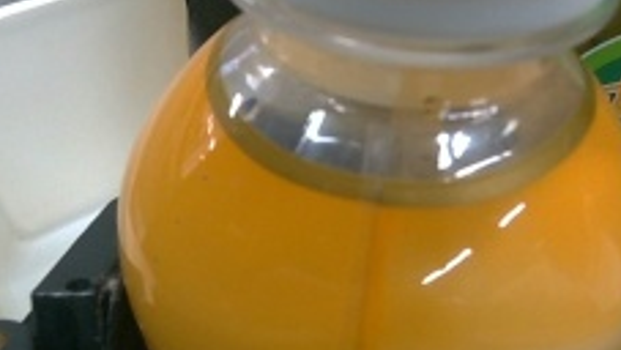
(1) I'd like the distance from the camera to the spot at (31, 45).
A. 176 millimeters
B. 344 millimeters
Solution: A
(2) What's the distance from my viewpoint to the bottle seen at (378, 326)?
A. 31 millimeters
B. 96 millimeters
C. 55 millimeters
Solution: C
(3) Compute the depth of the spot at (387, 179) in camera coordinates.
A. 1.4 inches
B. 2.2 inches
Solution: B
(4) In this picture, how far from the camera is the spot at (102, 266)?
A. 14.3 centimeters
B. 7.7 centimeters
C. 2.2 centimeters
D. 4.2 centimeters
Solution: B
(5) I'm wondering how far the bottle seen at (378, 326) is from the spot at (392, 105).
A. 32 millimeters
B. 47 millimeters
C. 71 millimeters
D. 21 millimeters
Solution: D
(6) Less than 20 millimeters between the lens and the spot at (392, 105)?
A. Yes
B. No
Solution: B
